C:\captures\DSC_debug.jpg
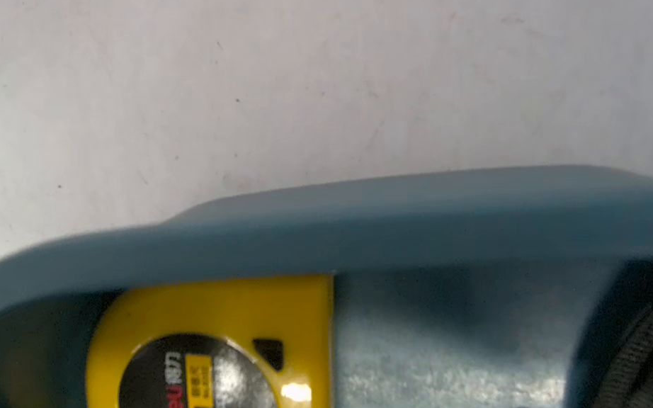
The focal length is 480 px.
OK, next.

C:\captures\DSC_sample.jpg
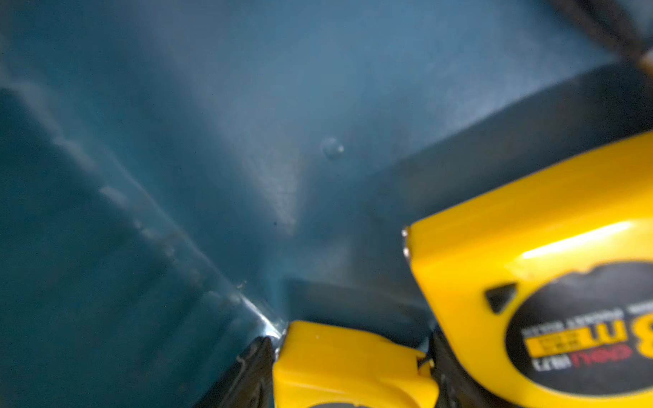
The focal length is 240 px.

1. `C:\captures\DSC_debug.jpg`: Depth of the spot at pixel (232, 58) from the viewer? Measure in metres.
0.103 m.
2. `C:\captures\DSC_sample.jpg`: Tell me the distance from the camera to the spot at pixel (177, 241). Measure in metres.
0.084 m.
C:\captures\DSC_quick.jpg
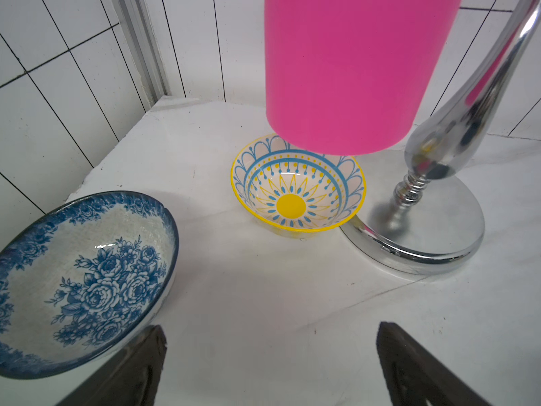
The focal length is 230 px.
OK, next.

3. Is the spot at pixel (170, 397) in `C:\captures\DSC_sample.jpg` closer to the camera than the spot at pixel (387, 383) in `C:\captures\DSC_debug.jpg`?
Yes.
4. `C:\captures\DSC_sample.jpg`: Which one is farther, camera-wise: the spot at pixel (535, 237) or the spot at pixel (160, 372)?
The spot at pixel (160, 372).
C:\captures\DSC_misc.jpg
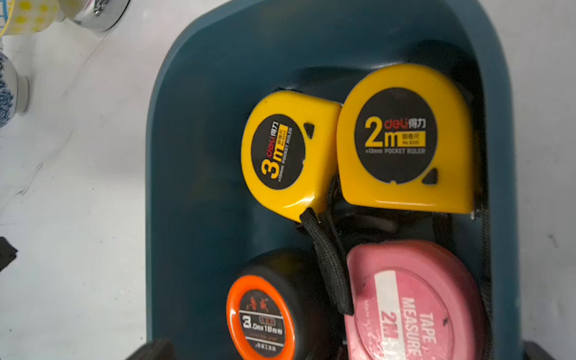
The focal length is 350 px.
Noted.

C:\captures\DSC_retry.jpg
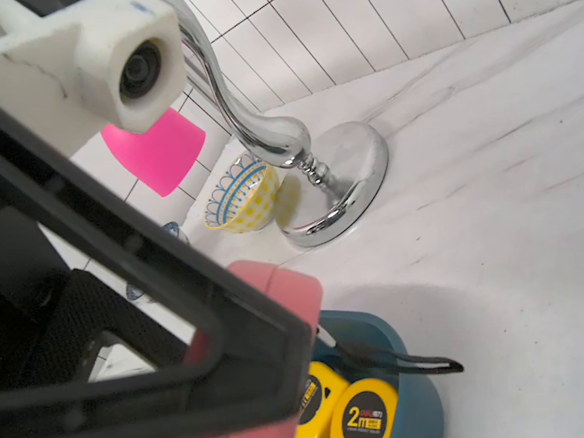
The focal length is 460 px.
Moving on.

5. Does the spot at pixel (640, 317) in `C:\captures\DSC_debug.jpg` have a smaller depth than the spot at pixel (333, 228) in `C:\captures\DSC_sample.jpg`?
No.
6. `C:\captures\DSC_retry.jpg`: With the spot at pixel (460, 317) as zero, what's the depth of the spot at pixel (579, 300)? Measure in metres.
-0.050 m.
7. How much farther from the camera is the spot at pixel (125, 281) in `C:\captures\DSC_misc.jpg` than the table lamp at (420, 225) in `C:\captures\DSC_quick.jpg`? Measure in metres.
0.116 m.
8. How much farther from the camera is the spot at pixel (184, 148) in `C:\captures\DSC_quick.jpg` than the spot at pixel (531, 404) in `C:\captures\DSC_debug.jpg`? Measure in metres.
0.180 m.
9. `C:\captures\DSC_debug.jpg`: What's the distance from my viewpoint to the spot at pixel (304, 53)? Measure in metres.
0.102 m.
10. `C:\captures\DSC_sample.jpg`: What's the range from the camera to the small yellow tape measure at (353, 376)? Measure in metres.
0.074 m.
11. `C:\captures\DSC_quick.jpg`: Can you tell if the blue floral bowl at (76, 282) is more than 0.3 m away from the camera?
No.
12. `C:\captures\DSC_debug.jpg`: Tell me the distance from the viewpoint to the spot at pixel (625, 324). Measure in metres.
0.116 m.
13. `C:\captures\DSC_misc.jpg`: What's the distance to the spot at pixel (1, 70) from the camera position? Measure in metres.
0.498 m.
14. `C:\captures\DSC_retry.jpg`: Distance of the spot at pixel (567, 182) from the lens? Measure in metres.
0.318 m.
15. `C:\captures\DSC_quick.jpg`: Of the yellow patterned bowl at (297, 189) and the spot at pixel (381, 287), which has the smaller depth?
The spot at pixel (381, 287).
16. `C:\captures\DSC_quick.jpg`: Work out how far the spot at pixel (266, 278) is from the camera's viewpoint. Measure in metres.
0.197 m.
